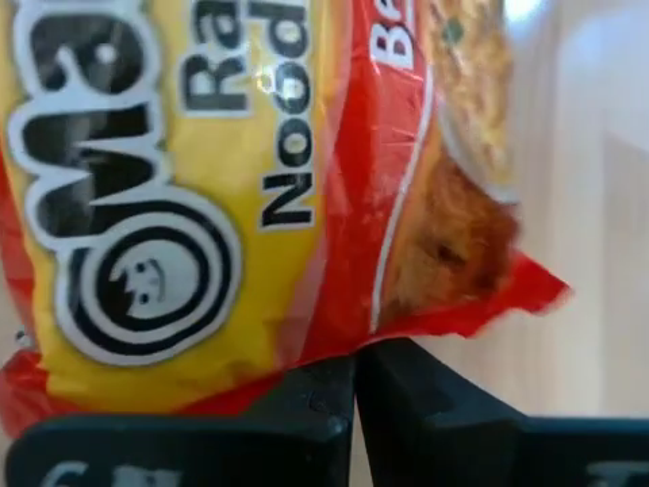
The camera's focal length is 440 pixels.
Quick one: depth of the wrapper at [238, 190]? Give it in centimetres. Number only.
7.3

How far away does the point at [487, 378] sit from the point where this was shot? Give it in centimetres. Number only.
12.9

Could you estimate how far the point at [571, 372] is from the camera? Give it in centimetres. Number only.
13.8

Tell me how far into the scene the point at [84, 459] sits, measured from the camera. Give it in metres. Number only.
0.035

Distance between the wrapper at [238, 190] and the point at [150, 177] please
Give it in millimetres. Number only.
14

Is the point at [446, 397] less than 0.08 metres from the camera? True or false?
true

